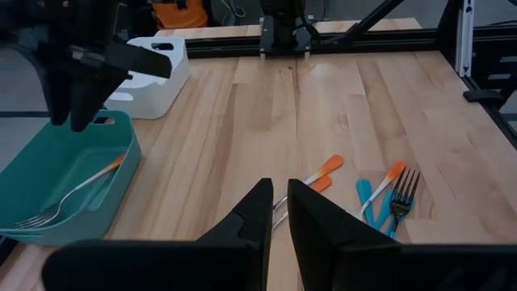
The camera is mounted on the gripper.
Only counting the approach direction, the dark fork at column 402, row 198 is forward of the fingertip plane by 21.5 centimetres.
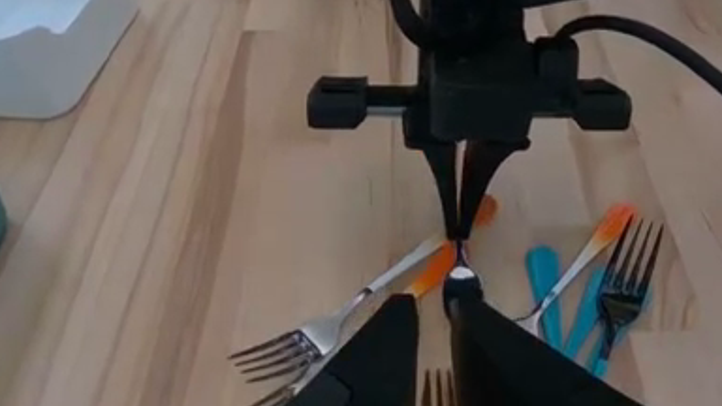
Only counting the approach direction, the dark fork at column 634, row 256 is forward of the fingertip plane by 25.9 centimetres.
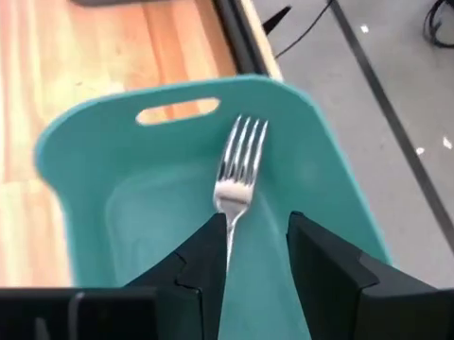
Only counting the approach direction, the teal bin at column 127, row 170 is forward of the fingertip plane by 9.4 centimetres.
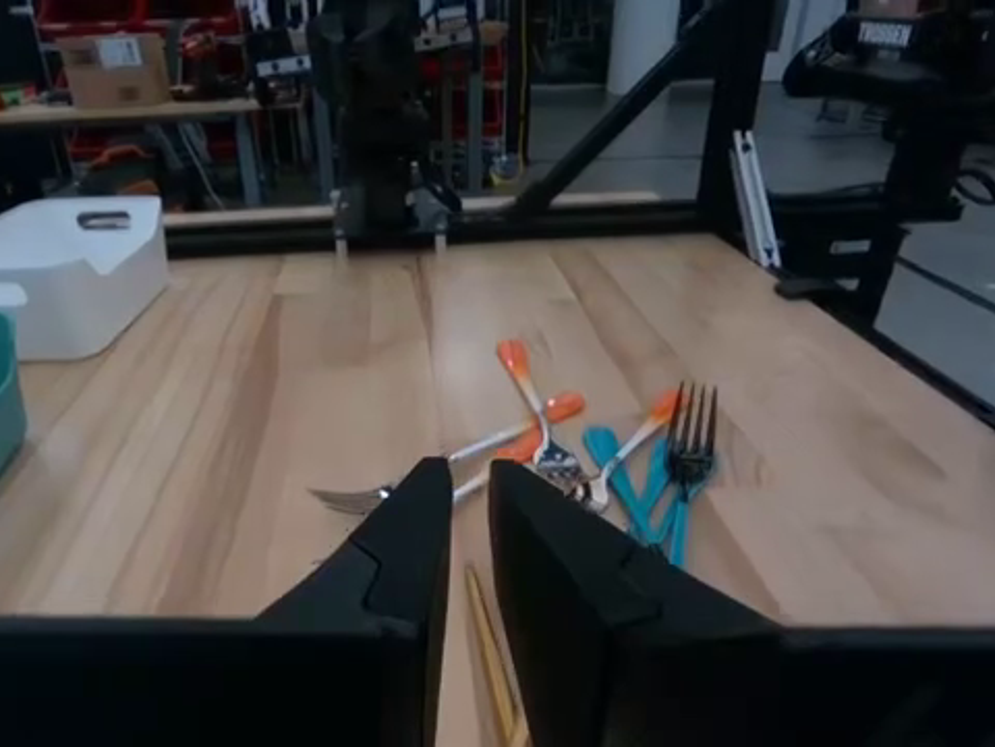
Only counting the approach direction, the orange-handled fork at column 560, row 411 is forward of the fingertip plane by 30.7 centimetres.
